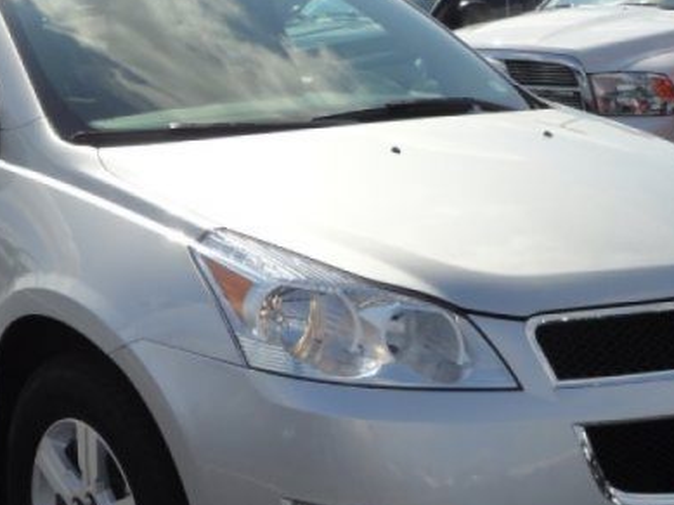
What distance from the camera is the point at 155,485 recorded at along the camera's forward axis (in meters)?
2.80

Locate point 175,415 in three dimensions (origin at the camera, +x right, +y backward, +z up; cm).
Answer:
(-33, -273, -33)

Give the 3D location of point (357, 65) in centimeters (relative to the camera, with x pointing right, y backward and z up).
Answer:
(6, -414, 57)

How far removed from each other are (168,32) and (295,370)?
1.56 meters

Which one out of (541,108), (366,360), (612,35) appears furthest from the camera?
(612,35)

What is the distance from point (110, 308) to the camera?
2924 millimetres

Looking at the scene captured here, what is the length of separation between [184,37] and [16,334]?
3.44ft

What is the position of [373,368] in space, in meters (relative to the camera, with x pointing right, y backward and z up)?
(0.07, -2.65, -0.23)

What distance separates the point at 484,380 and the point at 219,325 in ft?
1.77

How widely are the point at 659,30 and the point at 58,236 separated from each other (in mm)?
5611

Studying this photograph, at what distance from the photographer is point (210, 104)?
3.66m

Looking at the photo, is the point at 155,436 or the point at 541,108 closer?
the point at 155,436

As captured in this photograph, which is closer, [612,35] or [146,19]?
[146,19]

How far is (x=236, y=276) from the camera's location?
9.08 feet

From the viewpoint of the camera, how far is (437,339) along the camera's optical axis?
2.69m

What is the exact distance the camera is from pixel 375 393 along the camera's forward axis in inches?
103

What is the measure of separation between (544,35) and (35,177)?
5457 millimetres

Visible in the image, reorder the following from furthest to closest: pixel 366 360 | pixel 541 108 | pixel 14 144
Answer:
pixel 541 108, pixel 14 144, pixel 366 360

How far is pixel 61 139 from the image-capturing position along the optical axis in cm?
337

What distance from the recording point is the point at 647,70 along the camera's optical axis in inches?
304

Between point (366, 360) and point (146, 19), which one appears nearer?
point (366, 360)

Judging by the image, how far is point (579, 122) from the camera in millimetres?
4121

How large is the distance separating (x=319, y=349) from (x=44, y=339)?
0.91 meters
